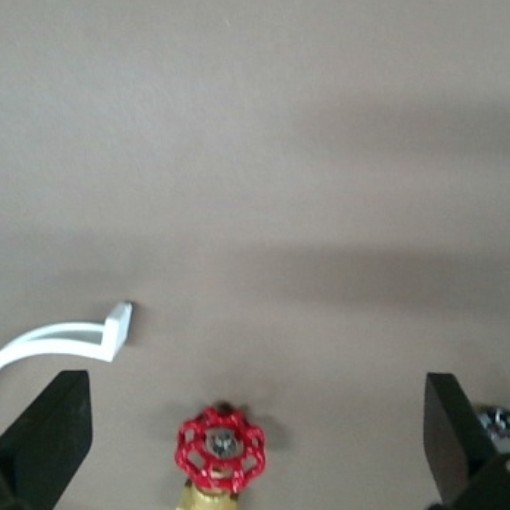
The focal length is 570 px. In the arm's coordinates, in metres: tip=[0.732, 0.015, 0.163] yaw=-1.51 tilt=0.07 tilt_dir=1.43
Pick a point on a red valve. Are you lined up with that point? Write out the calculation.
Red valve: at (220, 446)
Where the gripper would land: (295, 274)
Error right in the picture ≈ -0.041 m
Error up in the picture ≈ -0.089 m
Picture right, in the arm's axes = (cos(yaw), sin(yaw)) = (cos(-1.51), sin(-1.51)) = (0.061, -0.998)
Picture up, in the arm's axes = (-sin(yaw), cos(yaw)) = (0.998, 0.061)
Move = error right · picture right + error up · picture up = -0.041 · (0.061, -0.998) + (-0.089) · (0.998, 0.061) = (-0.091, 0.035) m
Goal = tip + move = (0.732, 0.015) + (-0.091, 0.035) = (0.641, 0.050) m
Distance to move = √((-0.091)² + 0.035²) = 0.097 m
Lined up (within 0.02 m)? 0.097 ≥ 0.02, so no
